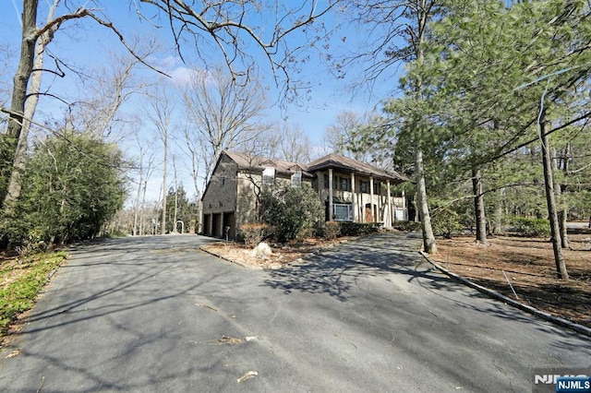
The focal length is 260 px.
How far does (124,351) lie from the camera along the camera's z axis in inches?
133

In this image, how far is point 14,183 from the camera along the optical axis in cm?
891

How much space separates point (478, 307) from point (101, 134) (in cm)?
2417

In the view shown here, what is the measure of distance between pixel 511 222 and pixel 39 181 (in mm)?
27177

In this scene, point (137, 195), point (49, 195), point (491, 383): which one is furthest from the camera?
point (137, 195)

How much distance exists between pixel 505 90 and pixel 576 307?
4.32m

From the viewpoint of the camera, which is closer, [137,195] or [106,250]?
[106,250]

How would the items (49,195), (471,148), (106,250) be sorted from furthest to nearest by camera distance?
(106,250) → (49,195) → (471,148)

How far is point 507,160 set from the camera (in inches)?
317

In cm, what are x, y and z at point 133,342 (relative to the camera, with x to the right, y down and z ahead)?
(-229, 207, 362)

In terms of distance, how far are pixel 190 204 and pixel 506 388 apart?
4441 centimetres

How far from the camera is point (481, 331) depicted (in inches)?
160

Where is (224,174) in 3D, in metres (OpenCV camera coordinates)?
(-5.59, -1.72, 20.23)

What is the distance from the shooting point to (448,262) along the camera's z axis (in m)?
8.77

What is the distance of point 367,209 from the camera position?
78.7 ft

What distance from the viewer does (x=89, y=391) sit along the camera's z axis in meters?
2.64

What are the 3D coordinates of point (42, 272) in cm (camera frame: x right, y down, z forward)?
(-714, 215, 723)

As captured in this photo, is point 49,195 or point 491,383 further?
point 49,195

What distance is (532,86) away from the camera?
4.42 metres

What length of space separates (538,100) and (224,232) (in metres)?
18.8

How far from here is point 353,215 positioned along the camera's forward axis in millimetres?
22344

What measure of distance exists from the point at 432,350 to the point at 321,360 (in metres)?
1.55
